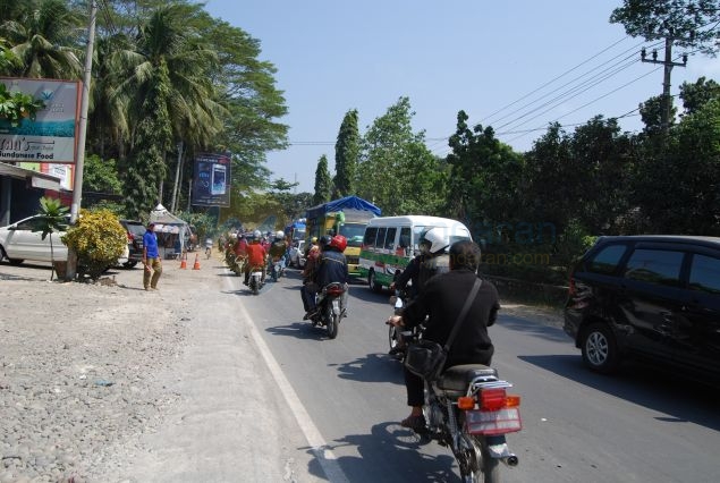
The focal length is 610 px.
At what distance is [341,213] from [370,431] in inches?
728

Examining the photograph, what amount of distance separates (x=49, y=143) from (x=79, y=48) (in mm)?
22892

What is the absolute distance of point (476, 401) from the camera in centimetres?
394

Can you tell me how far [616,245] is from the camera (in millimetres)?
8383

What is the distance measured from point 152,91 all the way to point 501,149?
21599 millimetres

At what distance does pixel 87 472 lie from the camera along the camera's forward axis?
4301mm

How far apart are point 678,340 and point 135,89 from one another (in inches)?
1392

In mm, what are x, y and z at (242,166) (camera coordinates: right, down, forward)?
(-10512, -6721, 54188)

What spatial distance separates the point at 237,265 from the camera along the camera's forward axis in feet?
77.9

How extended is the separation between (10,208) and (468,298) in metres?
27.1

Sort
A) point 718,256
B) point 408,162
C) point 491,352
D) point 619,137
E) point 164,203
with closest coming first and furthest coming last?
point 491,352, point 718,256, point 619,137, point 408,162, point 164,203

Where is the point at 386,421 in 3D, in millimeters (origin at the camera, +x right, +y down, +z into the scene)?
(254, 1747, 5910)

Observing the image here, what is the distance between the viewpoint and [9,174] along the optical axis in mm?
20719

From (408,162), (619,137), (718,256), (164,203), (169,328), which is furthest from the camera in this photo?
(164,203)

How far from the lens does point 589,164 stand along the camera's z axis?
18875 mm

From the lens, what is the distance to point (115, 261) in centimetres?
1614

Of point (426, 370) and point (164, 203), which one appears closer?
point (426, 370)

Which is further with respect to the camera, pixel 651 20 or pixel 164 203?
pixel 164 203

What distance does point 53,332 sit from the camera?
880cm

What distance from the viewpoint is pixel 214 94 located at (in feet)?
138

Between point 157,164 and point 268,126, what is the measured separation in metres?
16.5

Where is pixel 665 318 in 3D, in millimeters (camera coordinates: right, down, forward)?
(3608, 905, 7191)

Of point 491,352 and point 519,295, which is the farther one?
point 519,295
